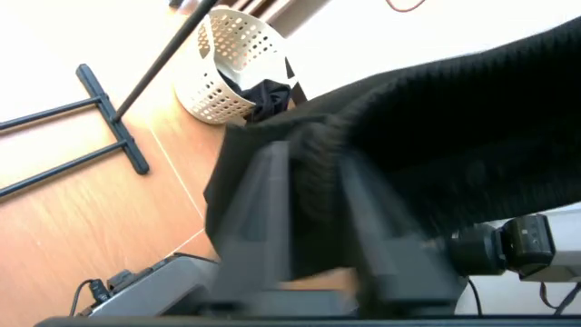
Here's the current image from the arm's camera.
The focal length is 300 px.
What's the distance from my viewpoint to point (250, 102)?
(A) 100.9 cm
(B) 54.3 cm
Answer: (A)
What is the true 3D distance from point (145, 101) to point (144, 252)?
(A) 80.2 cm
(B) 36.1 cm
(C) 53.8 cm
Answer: (C)
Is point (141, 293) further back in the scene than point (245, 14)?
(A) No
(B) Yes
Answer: (A)
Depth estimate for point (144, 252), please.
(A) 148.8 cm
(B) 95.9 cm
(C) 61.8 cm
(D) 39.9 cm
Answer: (B)
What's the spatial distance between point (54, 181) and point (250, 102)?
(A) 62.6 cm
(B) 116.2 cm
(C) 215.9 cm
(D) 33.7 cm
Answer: (A)
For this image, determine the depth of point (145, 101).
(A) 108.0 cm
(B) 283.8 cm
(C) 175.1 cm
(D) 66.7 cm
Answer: (A)
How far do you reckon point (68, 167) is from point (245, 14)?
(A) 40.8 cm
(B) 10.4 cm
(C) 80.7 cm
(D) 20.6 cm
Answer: (C)
